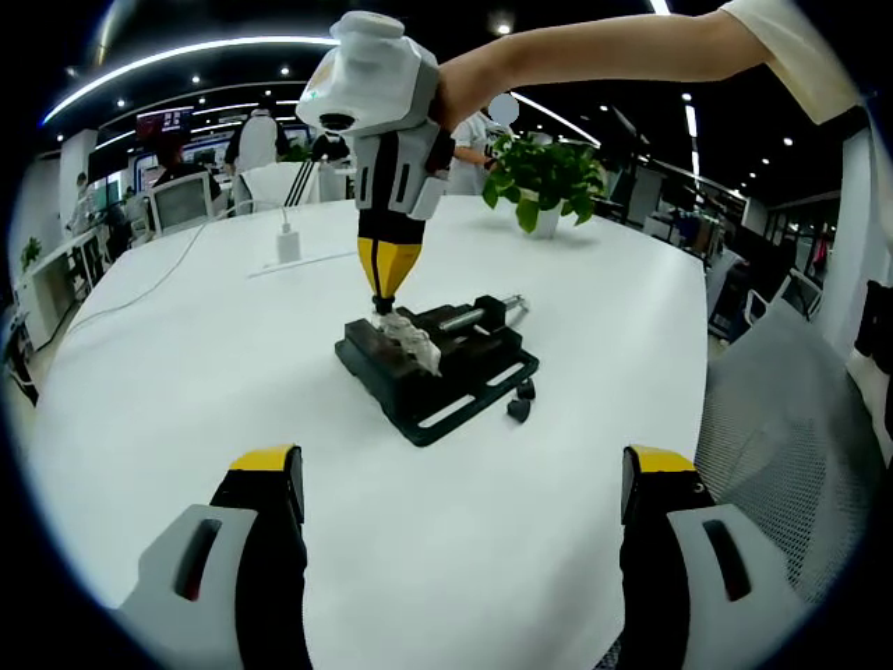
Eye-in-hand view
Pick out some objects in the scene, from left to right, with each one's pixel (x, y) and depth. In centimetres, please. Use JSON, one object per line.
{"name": "office chair", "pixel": [283, 183], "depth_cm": 87.2}
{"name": "white power adapter", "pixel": [288, 242], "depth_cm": 40.6}
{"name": "small black plastic part", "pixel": [383, 304], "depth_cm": 21.9}
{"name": "crumpled clear plastic piece", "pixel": [415, 341], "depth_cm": 20.5}
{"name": "black bench vise", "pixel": [482, 360], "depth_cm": 24.2}
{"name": "small black plastic part", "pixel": [519, 409], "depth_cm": 21.2}
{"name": "small black plastic part", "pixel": [526, 390], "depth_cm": 23.3}
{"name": "green potted plant", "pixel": [546, 183], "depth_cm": 65.0}

